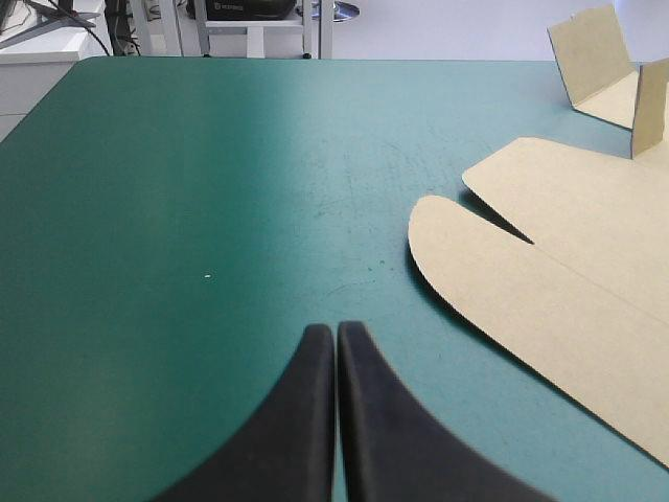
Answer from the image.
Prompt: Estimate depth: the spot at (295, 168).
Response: Approximately 49.9 cm

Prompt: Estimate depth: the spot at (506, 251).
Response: Approximately 42.1 cm

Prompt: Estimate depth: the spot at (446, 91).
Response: Approximately 64.9 cm

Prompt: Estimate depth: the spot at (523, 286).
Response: Approximately 39.3 cm

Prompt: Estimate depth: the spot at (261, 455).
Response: Approximately 6.9 cm

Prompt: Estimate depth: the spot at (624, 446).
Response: Approximately 29.9 cm

